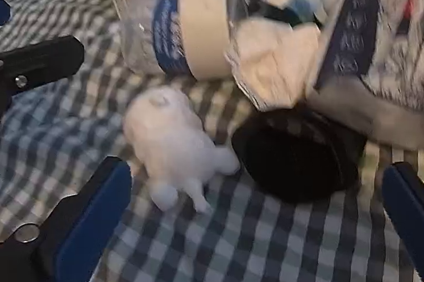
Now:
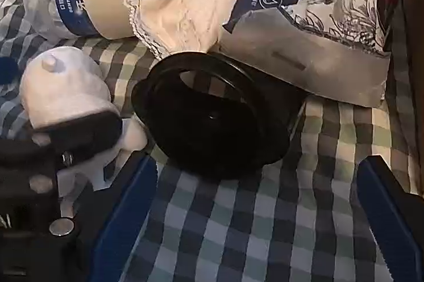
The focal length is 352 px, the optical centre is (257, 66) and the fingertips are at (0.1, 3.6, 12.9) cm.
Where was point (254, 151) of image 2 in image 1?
[332, 185]
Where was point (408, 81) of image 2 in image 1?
out of view
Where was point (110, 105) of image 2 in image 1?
[207, 137]
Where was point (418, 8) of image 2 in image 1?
out of view
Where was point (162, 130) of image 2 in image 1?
[254, 163]
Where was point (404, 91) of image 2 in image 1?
out of view
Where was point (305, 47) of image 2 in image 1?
[376, 109]
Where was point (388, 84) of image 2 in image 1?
out of view
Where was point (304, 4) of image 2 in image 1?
[378, 76]
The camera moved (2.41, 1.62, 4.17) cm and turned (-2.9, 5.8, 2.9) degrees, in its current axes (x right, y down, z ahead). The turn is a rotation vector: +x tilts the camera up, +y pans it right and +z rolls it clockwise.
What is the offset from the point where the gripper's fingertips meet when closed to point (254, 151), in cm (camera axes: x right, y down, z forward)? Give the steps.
Same point in image 1: (332, 185)
Lens distortion: too large to triangulate
Estimated depth ≈ 13.7 cm
Right of the camera = (x - centre x) · depth / focal length = (254 - 257) · 13.7 / 352 = -0.1 cm
Down from the camera = (y - centre y) · depth / focal length = (151 - 66) · 13.7 / 352 = 3.3 cm
Offset = (right, down, depth) - fingertips = (-0.1, 3.3, 13.7) - (0.1, 3.6, 12.9) = (-0.2, -0.3, 0.8) cm
Is that point where the fingertips would close? maybe
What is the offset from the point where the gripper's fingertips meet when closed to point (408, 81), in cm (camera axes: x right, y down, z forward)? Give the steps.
Same point in image 1: out of view, so can't triangulate
Estimated depth ≈ 17.7 cm
Right of the camera ≈ 8.2 cm
Down from the camera ≈ 0.8 cm
Offset = (right, down, depth) - fingertips = (8.2, 0.8, 17.7) - (0.1, 3.6, 12.9) = (8.1, -2.8, 4.8) cm
Is that point where the fingertips would close? no
